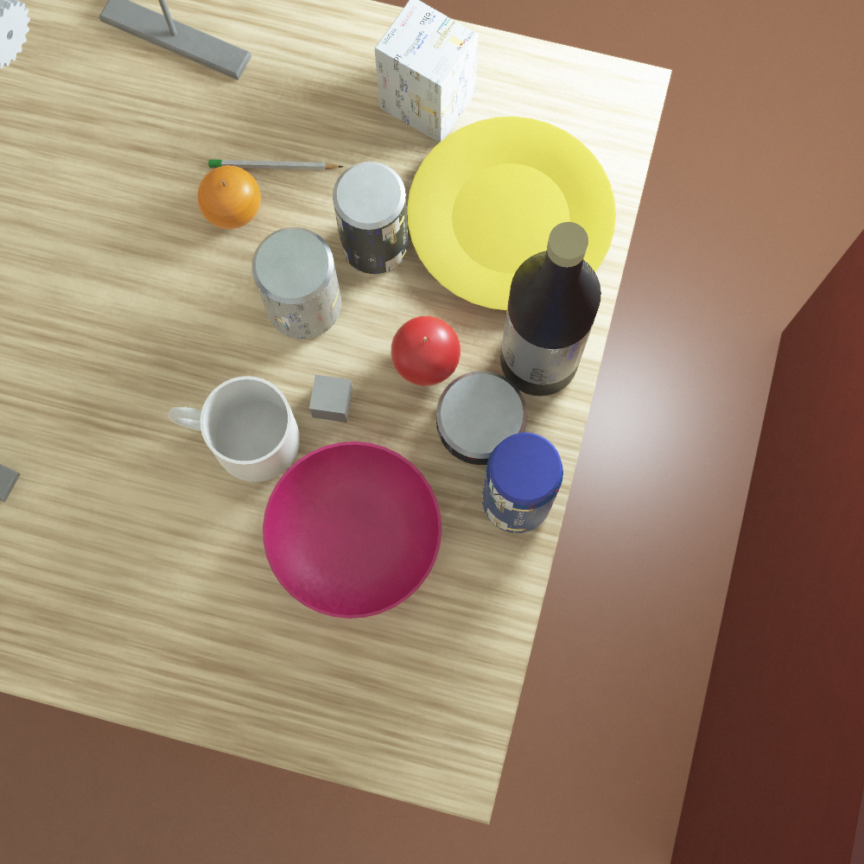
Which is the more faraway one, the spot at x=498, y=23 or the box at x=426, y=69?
The spot at x=498, y=23 is farther.
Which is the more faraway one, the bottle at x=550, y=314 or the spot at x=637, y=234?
The spot at x=637, y=234 is farther.
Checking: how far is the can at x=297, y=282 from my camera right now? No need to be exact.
It's 1.2 m away.
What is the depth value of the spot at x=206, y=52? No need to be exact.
Roughly 1.4 m.
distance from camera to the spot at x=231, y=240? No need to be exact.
I'd estimate 1.3 m.
